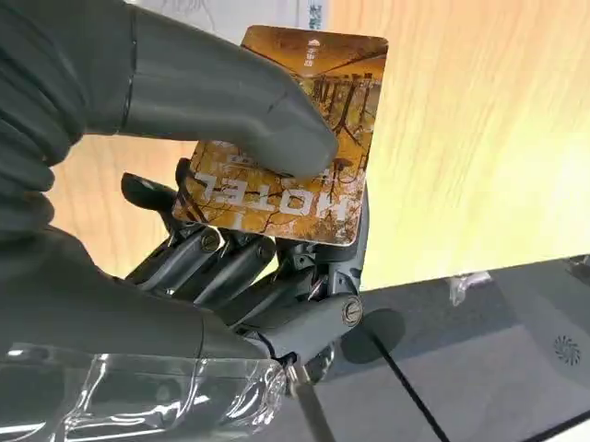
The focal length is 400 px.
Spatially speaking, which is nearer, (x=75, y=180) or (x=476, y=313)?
(x=75, y=180)

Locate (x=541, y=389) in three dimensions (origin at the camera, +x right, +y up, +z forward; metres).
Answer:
(1.675, -1.152, 2.547)

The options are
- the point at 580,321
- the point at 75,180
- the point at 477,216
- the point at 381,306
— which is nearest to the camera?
the point at 75,180

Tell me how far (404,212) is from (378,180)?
0.144 feet

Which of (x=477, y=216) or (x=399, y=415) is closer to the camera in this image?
(x=477, y=216)

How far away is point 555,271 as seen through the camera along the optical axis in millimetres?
1306

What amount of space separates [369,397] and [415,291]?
25.03 inches

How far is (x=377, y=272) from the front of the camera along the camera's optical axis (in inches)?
13.80

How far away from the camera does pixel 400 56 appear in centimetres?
26.2

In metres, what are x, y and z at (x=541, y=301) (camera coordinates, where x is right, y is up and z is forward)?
(0.797, -0.261, 1.218)

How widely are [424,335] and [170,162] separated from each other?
70.71 inches

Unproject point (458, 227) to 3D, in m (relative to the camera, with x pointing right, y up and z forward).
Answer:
(0.153, -0.006, 0.360)

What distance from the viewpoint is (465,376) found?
2.106m

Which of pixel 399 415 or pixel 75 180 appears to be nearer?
pixel 75 180

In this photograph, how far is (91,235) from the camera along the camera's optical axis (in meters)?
0.252

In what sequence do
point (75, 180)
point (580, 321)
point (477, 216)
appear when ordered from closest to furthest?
point (75, 180), point (477, 216), point (580, 321)

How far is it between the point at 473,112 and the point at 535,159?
10.1cm

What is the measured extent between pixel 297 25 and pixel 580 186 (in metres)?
0.361

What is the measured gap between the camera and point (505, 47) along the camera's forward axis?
0.943 feet

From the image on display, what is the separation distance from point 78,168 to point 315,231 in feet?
0.570

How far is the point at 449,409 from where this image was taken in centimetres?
222.0

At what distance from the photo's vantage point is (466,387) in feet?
7.116

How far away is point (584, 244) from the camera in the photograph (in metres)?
0.449
